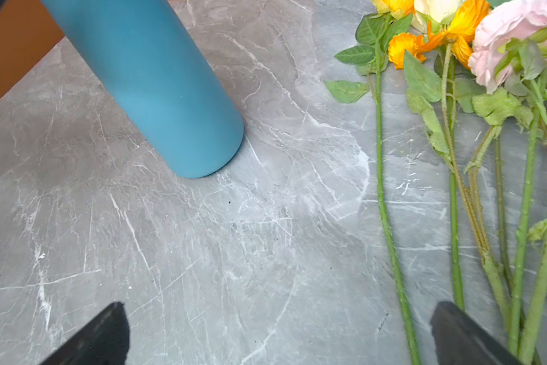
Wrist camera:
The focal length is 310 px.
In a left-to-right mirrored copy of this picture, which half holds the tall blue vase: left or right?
right

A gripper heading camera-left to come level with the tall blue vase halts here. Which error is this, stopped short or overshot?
stopped short

